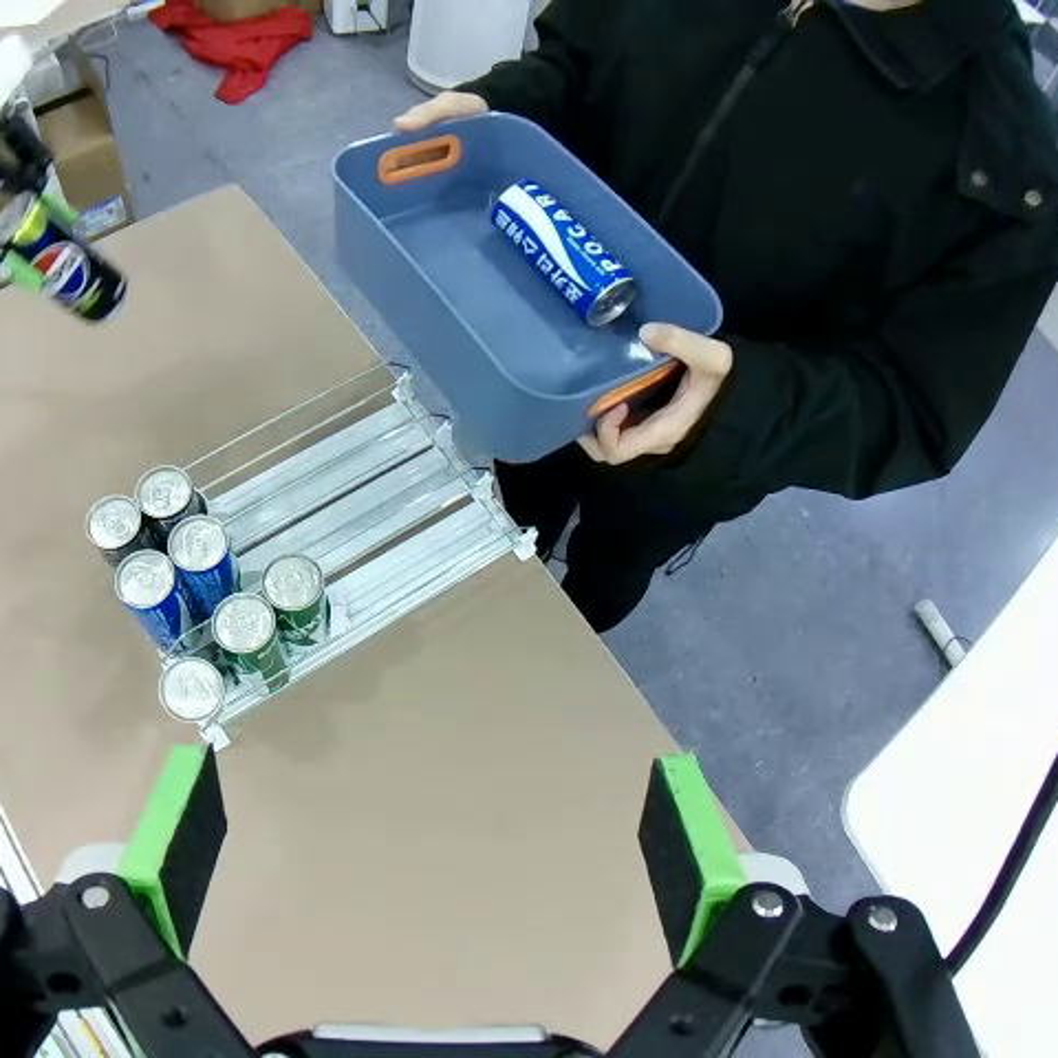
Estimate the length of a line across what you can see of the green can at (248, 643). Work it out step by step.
Real span ≈ 4.8 cm
Edge pixels: (221, 650), (279, 636)
Span in the image = √((279 - 221)² + (650 - 636)²) = 60 px
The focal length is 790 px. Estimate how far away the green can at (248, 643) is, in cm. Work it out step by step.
Depth = focal length × real span / span in the image = 790 × 4.8 / 60 = 63.2 cm
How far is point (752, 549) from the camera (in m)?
1.861
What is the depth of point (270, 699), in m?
0.737
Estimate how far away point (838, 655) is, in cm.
176.8
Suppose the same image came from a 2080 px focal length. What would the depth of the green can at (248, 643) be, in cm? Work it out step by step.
Depth = focal length × real span / span in the image = 2080 × 4.8 / 60 = 166.4 cm
